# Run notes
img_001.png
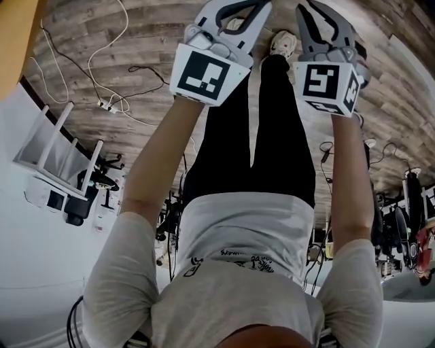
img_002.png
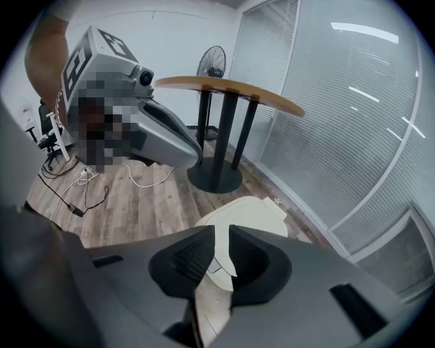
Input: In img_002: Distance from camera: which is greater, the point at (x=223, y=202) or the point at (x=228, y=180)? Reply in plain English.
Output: The point at (x=228, y=180), it's more distant.
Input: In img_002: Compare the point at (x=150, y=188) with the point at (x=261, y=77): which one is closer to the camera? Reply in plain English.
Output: I'd say the point at (x=150, y=188).
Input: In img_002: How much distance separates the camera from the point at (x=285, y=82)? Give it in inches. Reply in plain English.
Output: That's 27.7in.
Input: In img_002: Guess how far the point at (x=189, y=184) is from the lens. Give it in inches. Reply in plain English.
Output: Looks like 33.7in.
